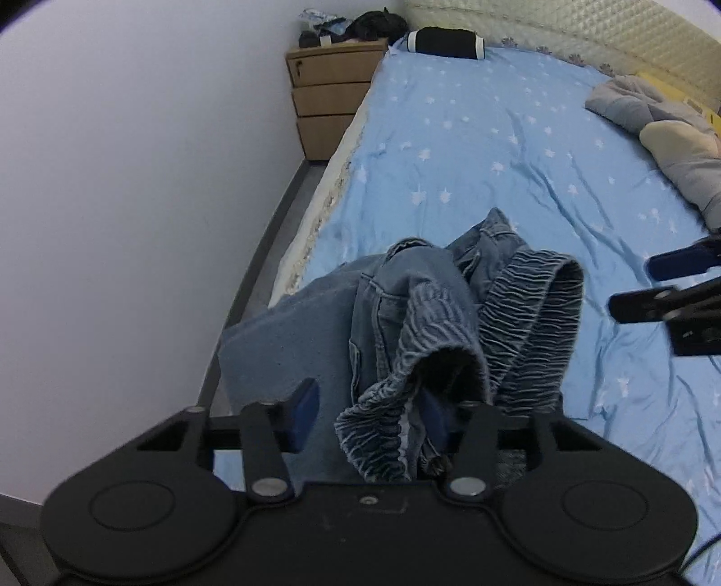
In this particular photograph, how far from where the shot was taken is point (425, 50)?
3.126 feet

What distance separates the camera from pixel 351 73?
106.2cm

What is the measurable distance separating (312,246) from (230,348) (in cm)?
22.3

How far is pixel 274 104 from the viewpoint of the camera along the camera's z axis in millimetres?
1055

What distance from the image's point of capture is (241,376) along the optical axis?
0.298m

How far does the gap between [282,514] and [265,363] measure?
0.255 m

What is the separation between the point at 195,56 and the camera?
604 mm

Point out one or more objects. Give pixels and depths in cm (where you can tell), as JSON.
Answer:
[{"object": "black bolster", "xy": [445, 43], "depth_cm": 91.5}, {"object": "cream headboard", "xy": [563, 32]}, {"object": "light blue star-print sheet", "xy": [495, 149], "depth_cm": 57.7}]

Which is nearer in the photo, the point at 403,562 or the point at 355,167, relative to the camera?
the point at 403,562

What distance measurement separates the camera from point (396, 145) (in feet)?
1.948

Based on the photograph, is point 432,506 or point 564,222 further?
point 564,222

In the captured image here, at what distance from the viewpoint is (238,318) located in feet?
3.538

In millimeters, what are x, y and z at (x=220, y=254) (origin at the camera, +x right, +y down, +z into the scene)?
(-462, -162, 955)

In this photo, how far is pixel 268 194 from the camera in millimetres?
1178

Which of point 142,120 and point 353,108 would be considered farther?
point 353,108

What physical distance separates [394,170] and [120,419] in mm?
806

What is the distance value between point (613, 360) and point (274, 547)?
437mm

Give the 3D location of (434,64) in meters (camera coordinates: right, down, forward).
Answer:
(0.215, -0.810, 0.884)
